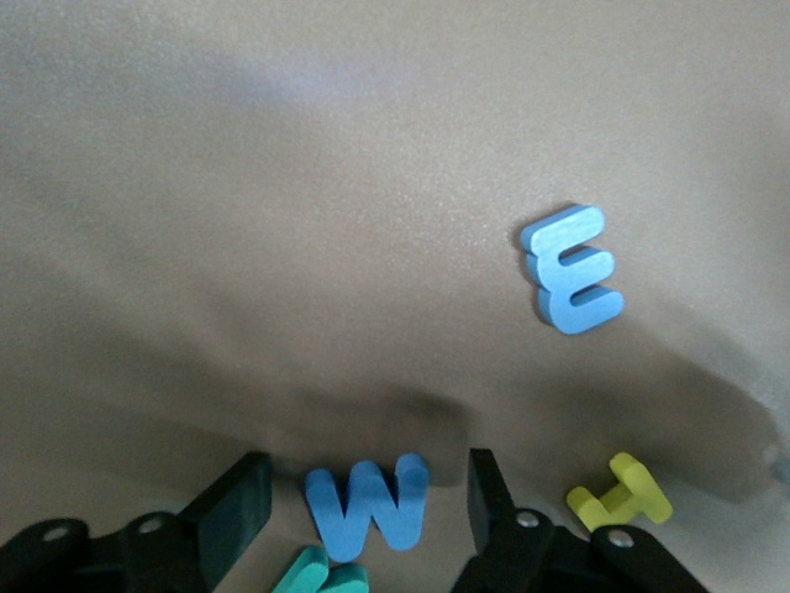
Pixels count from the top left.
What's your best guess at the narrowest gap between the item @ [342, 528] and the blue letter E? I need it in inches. 2.3 in.
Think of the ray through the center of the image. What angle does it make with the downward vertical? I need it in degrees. 18 degrees.
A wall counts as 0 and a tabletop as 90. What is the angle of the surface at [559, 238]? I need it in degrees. 90 degrees.
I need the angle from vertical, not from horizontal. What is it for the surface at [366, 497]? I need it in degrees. 89 degrees.
